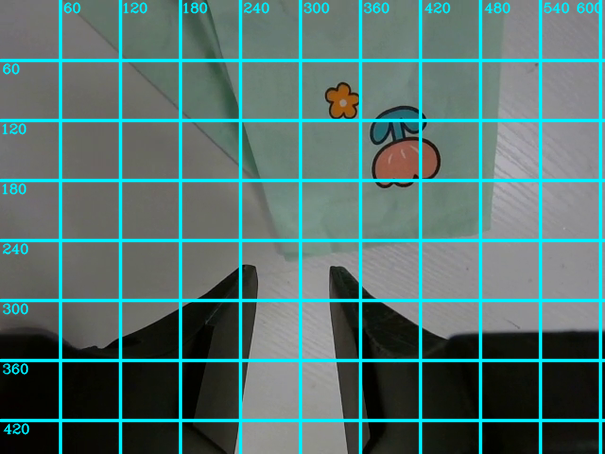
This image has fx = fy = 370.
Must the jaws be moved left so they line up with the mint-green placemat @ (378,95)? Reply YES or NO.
NO
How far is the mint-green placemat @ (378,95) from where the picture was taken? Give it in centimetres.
That's 17.9 centimetres.
